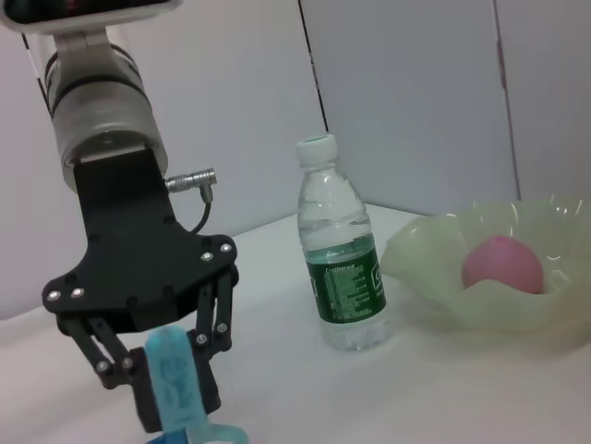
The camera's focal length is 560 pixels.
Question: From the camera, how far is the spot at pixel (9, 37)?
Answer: Roughly 28.8 inches.

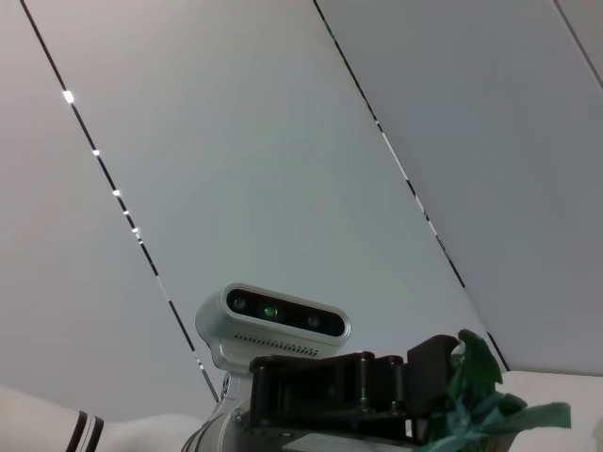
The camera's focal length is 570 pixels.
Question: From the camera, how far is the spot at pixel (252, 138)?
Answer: Roughly 33.7 inches.

